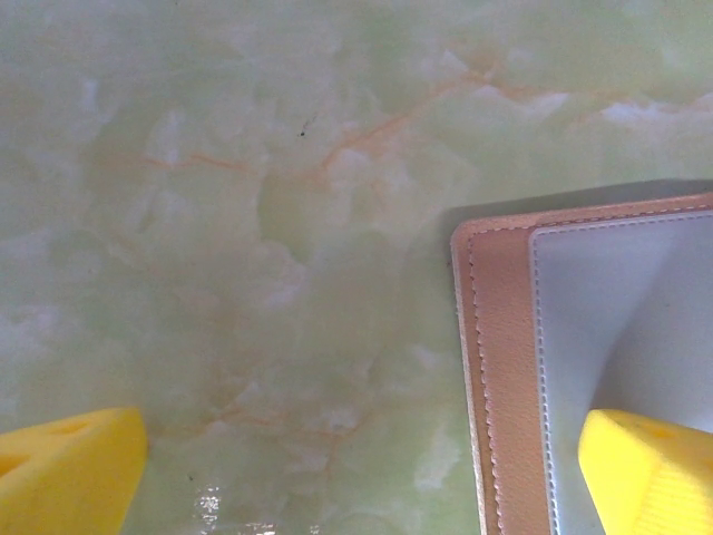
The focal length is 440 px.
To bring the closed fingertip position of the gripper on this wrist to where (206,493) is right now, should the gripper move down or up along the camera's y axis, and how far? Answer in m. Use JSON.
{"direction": "down", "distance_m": 0.020}

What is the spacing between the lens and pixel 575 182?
0.10 meters

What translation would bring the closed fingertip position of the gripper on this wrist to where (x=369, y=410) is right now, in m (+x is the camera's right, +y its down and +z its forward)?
(0.002, 0.002, 0.003)

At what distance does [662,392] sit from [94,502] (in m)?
0.12

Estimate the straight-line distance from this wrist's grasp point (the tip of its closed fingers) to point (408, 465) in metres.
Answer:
0.02

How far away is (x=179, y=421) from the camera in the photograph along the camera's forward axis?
0.10 metres

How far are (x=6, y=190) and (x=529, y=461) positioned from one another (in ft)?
0.43

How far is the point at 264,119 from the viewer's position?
0.320 feet

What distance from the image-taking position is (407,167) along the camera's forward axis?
99 mm

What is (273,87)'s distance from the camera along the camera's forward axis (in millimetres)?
98

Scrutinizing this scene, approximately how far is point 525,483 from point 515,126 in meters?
0.08

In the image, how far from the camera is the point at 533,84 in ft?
0.33

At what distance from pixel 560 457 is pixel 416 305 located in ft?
0.16

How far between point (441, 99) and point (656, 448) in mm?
80

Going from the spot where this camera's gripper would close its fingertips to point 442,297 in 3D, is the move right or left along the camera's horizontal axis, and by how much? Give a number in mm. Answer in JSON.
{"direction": "right", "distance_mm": 18}

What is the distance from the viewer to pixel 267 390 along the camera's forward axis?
0.10 m

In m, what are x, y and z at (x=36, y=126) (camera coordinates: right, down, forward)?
(-0.070, -0.031, 0.095)

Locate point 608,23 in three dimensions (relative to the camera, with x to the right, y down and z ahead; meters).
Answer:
(0.059, -0.057, 0.102)

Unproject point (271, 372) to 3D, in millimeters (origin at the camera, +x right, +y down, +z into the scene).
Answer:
(-19, 23, 97)

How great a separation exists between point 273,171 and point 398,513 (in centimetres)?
8.2

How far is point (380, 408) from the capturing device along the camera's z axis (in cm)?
9.8

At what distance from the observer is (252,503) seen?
0.10 metres
